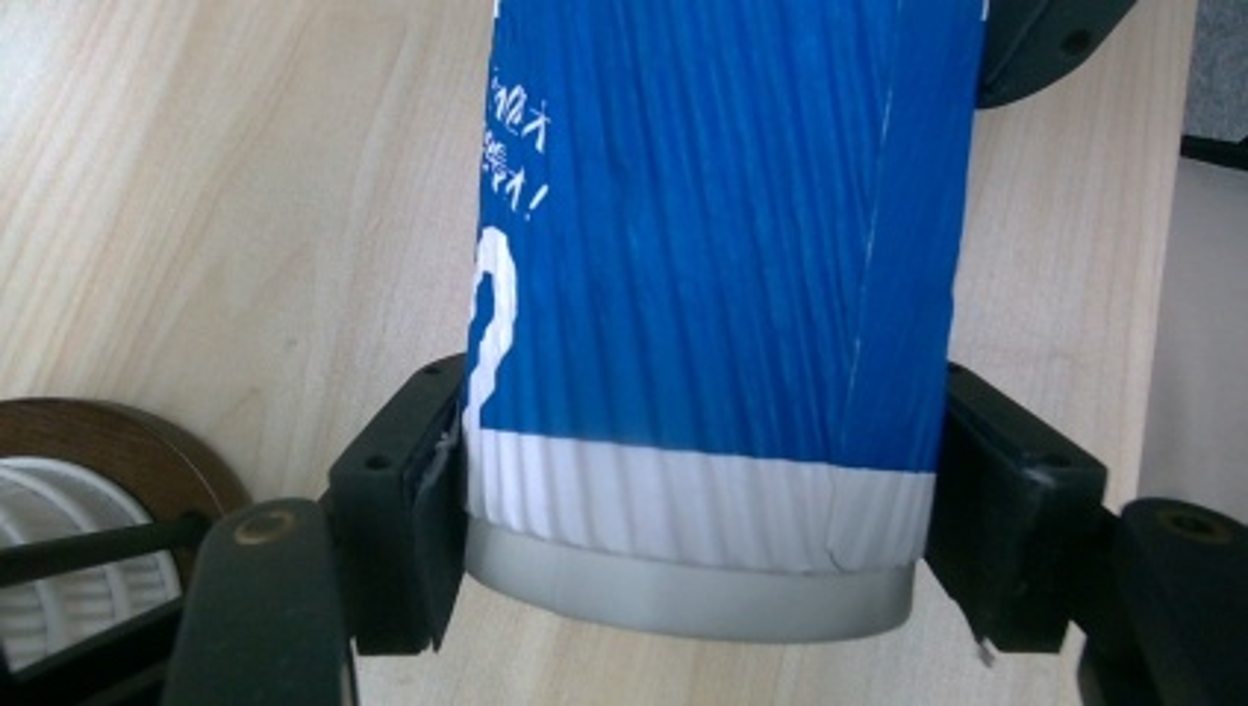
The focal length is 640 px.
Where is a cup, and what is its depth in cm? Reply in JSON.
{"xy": [722, 295], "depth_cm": 5.4}
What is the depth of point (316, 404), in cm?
16.9
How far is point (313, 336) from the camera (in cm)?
17.2
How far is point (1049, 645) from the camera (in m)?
0.07
